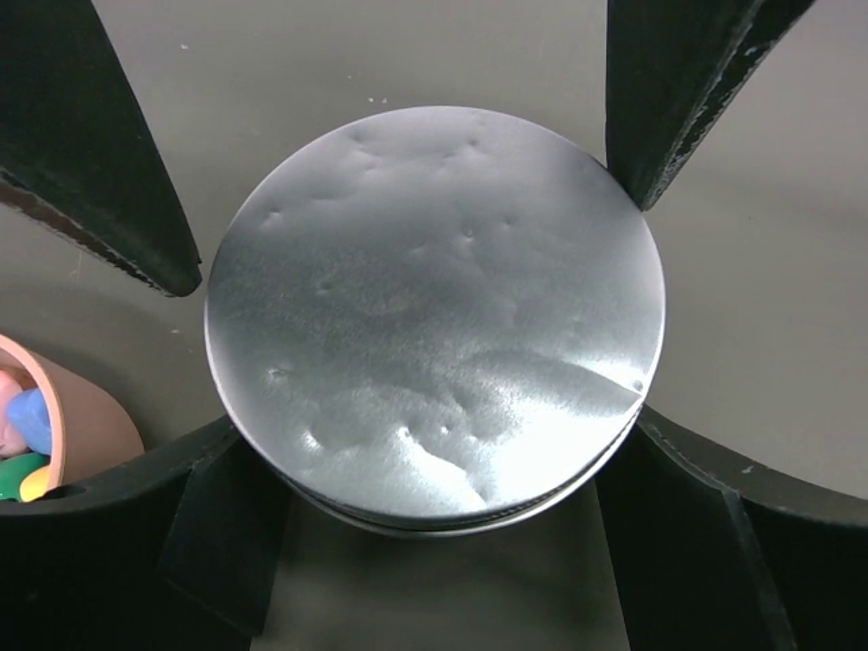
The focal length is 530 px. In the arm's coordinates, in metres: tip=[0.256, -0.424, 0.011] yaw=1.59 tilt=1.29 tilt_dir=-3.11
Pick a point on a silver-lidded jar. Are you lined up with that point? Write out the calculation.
Silver-lidded jar: at (434, 312)
Where the gripper would land, going straight down: (444, 394)
Offset right in the picture ≈ 0.001 m
Offset up in the picture ≈ -0.005 m, after correcting for the viewing angle (in raw pixels, the point is above the landing spot)
Picture right, in the arm's axes = (cos(yaw), sin(yaw)) = (cos(1.59), sin(1.59)) = (-0.019, 1.000)
Picture up, in the arm's axes = (-sin(yaw), cos(yaw)) = (-1.000, -0.019)
Move = offset right × picture right + offset up × picture up = 0.001 × (-0.019, 1.000) + (-0.005) × (-1.000, -0.019) = (0.005, 0.001) m
Goal = tip + move = (0.256, -0.424) + (0.005, 0.001) = (0.261, -0.423) m
Distance to move = √(0.005² + 0.001²) = 0.005 m
Lined up (within 0.02 m)? 0.005 < 0.02, so yes
